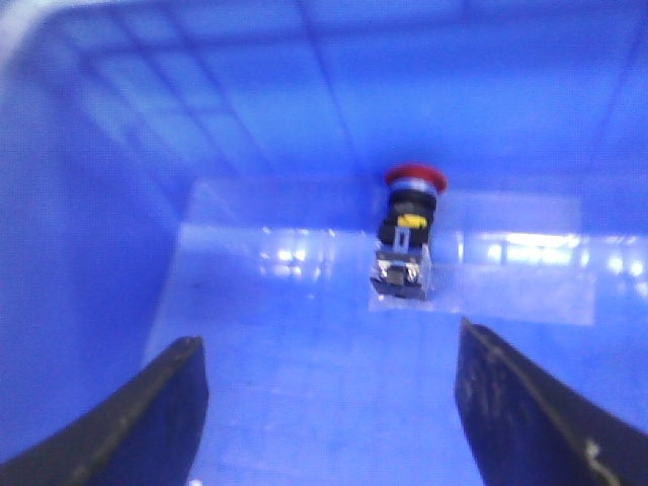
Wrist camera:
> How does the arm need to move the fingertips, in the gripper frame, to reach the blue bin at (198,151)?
It needs 0.088 metres to the left, 0.002 metres up and 0.240 metres forward.
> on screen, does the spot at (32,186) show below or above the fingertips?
In the image, the spot at (32,186) is above the fingertips.
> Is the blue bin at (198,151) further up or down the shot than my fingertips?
In the shot, the blue bin at (198,151) appears further up.
